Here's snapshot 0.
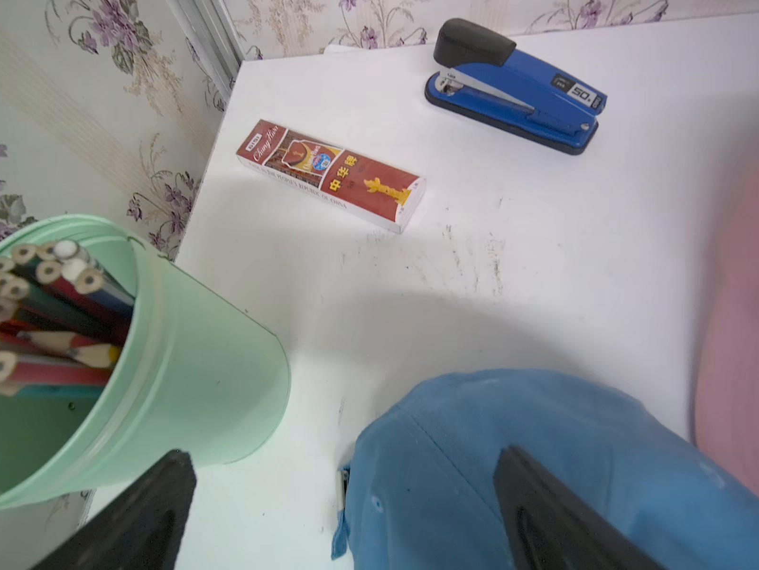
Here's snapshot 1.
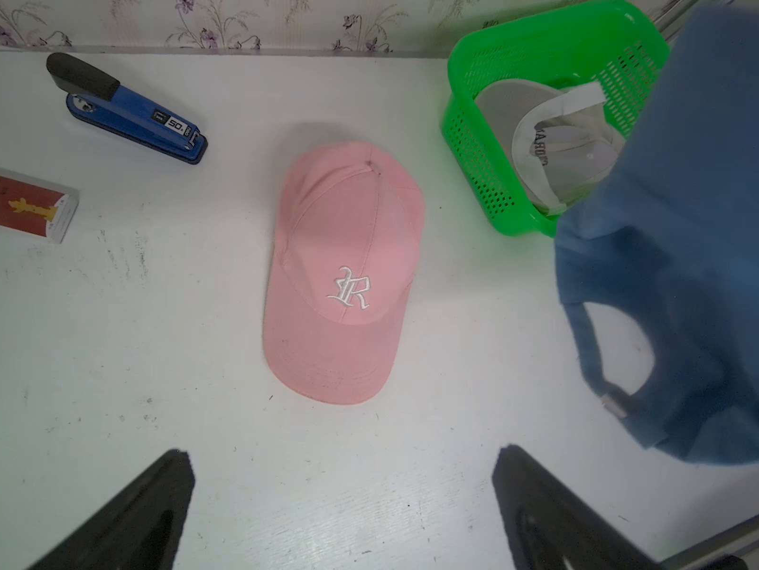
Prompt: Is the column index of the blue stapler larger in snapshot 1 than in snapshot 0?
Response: no

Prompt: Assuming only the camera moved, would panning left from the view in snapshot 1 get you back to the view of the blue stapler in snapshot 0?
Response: yes

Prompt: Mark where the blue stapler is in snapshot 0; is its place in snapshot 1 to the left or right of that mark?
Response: left

